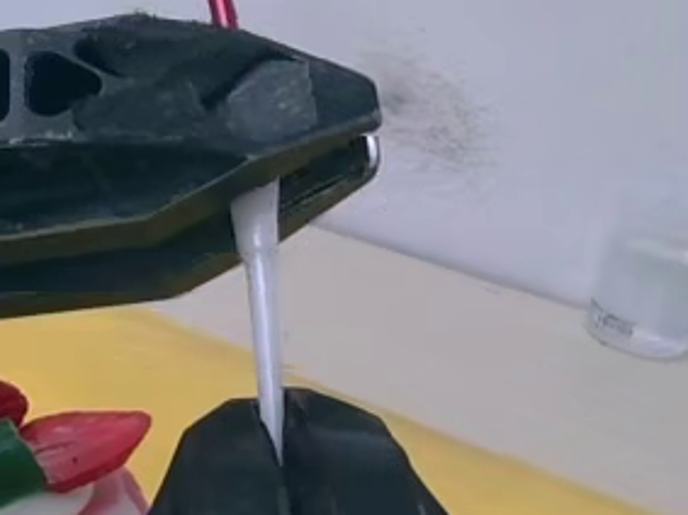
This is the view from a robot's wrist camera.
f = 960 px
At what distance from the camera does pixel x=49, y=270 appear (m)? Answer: 0.103 metres
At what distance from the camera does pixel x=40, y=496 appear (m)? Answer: 0.216 metres
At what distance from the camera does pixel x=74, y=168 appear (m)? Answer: 0.092 metres
